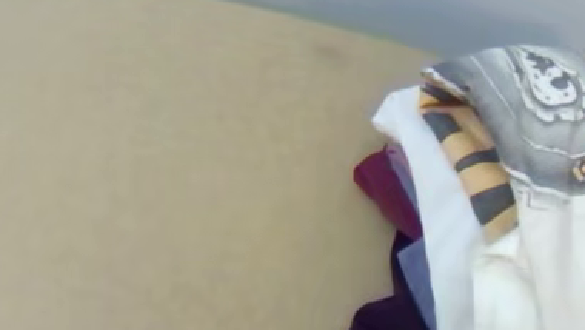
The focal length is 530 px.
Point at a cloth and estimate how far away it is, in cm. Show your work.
Pixel: (377, 179)
Edge pixels: (366, 157), (405, 234)
Apparent size = √((405 − 366)² + (234 − 157)²) = 86 px
Real size ≈ 6.7 cm
Depth = focal length × real size ÷ apparent size = 530 × 6.7 ÷ 86 = 41.3 cm
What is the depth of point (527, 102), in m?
0.283
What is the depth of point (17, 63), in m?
0.414
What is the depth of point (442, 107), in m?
0.317
